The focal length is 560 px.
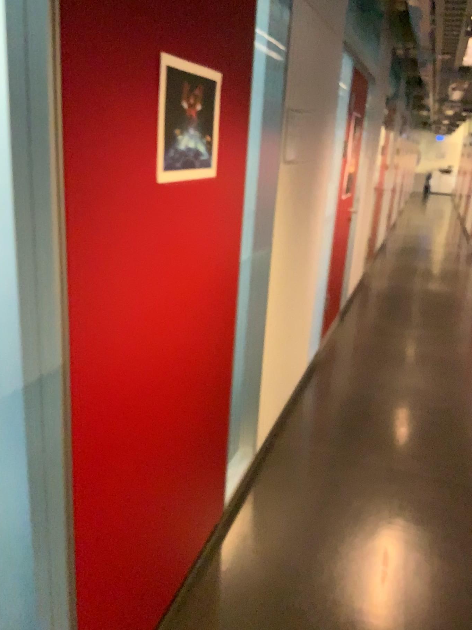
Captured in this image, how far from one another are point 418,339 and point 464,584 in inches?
118

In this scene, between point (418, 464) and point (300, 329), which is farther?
point (300, 329)

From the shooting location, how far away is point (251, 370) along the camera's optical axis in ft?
9.04

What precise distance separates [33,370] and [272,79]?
63.4 inches

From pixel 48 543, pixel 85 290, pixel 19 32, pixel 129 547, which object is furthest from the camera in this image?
pixel 129 547

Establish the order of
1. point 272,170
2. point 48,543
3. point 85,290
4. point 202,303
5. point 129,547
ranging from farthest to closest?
1. point 272,170
2. point 202,303
3. point 129,547
4. point 48,543
5. point 85,290

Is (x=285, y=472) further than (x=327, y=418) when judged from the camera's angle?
No

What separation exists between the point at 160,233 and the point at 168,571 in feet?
3.74

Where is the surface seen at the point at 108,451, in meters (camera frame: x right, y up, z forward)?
(-0.30, -0.32, 1.32)

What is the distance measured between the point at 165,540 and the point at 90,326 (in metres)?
0.94

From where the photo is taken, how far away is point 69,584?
1.27 m

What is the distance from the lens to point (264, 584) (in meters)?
2.09

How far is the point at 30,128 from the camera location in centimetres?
97

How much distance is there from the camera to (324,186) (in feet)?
11.4

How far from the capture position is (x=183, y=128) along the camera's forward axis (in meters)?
1.47

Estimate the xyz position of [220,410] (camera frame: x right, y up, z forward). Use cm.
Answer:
(-6, -36, 212)

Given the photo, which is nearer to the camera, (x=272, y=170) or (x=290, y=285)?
(x=272, y=170)

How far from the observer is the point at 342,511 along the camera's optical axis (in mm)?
2539

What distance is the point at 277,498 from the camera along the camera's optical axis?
262cm

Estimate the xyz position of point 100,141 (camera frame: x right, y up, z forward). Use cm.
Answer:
(-26, 33, 109)

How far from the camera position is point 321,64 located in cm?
309

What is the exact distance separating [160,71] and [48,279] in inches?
21.5

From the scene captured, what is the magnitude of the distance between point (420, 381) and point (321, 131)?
1936mm
